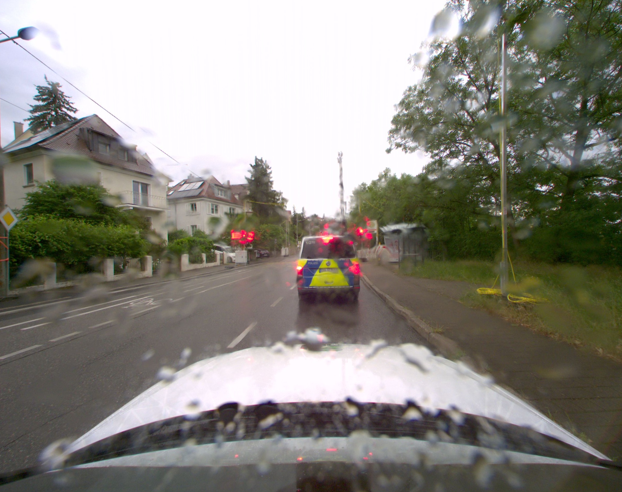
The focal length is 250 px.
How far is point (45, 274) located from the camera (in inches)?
374

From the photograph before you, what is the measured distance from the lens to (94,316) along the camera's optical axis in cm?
594

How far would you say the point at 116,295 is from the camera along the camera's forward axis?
348 inches

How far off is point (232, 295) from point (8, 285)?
683cm

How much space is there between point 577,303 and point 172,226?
37.7 m

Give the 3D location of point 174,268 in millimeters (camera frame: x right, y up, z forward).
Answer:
(-9526, -1565, 17855)

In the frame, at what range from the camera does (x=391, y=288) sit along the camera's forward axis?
893 cm

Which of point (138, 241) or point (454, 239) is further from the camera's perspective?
point (454, 239)

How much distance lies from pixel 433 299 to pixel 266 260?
2813 centimetres

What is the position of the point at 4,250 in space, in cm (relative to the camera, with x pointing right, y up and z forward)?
(-948, -14, 809)

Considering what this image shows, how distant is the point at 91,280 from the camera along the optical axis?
11.2 m

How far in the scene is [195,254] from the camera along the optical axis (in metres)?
19.6

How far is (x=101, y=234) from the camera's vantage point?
468 inches

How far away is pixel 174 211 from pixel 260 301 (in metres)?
34.8

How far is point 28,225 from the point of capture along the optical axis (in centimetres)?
933

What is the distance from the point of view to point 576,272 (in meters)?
9.34

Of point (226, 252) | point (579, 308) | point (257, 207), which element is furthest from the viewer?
point (257, 207)

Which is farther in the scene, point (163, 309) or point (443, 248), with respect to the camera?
point (443, 248)

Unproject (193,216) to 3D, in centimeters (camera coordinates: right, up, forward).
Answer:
(-1608, 404, 3525)

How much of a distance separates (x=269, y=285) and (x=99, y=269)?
8.14 metres

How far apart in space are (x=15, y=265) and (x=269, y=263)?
18.6 metres

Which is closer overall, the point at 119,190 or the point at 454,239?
the point at 454,239

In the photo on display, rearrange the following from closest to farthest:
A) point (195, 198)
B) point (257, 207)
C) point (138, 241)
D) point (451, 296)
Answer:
1. point (451, 296)
2. point (138, 241)
3. point (195, 198)
4. point (257, 207)
